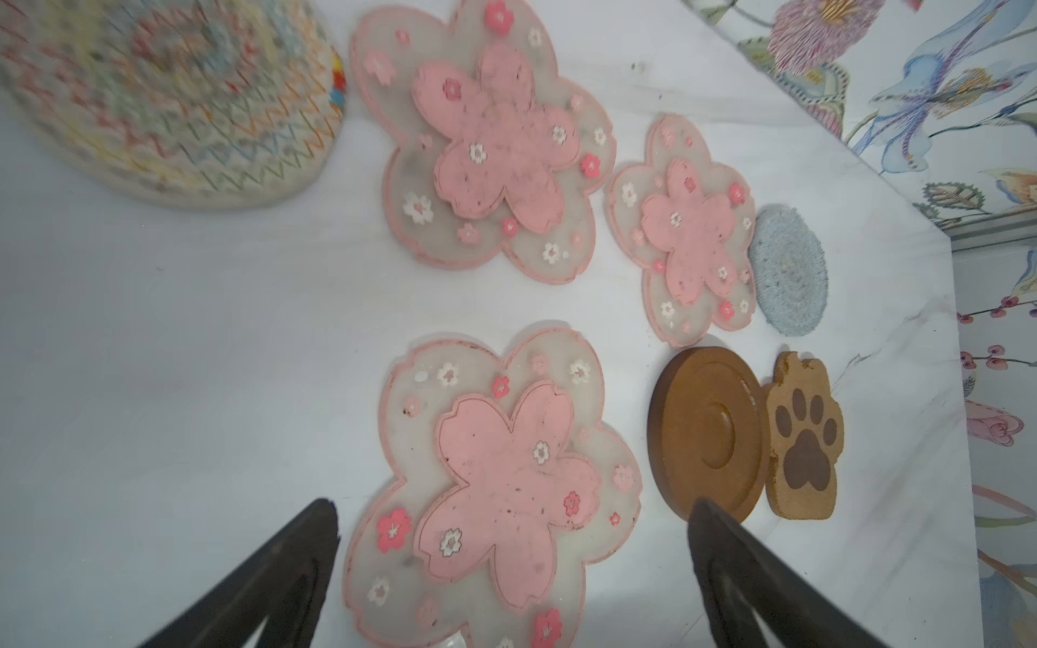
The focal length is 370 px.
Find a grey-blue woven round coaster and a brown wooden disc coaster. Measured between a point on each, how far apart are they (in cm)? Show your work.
Grey-blue woven round coaster: at (789, 269), depth ≈ 30.7 cm
Brown wooden disc coaster: at (706, 432), depth ≈ 23.7 cm
Offset in the image plane ≈ 15.2 cm
Depth offset = 30.7 - 23.7 = 7.0 cm
Total distance = √(offset in the image plane² + depth offset²) = √(15.2² + 7.0²) = 16.7 cm
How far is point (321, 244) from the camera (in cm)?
15.3
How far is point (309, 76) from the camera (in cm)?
15.4
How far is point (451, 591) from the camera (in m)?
0.162
